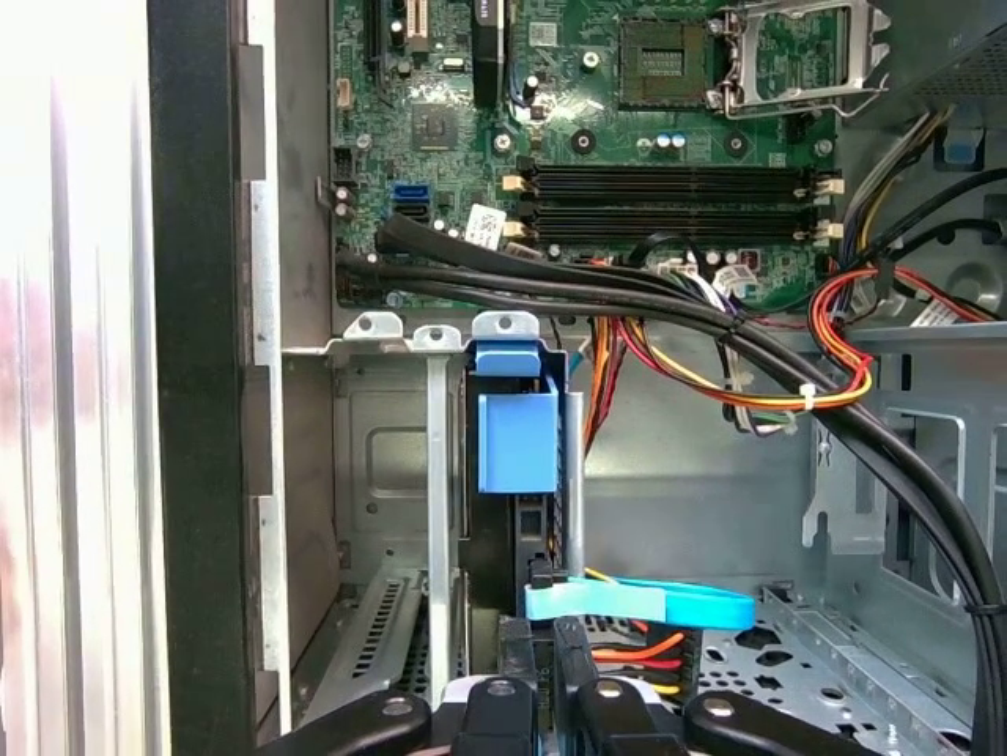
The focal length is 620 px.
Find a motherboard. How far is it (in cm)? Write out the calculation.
Position in the image: (560, 114)
Endpoints: (333, 146), (833, 155)
Size in the image = √((833 − 333)² + (155 − 146)²) = 500 px
True size ≈ 24.3 cm
Depth = focal length × true size / size in the image = 620 × 24.3 / 500 = 30.1 cm
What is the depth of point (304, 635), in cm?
23.6
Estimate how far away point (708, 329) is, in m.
0.245
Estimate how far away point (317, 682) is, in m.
0.224
